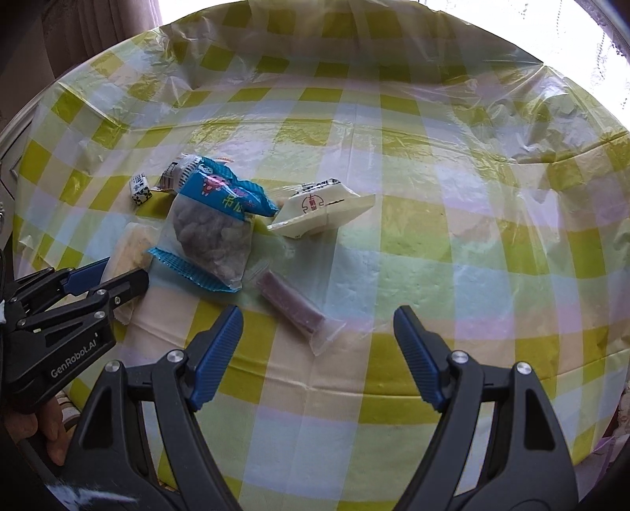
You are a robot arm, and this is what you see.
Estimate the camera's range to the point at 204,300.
Maybe 14.5 cm.
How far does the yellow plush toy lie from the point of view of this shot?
I can't see the yellow plush toy here.
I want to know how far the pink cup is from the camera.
I can't answer that: there isn't a pink cup in the photo.
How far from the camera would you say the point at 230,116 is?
That's 27.3 cm.
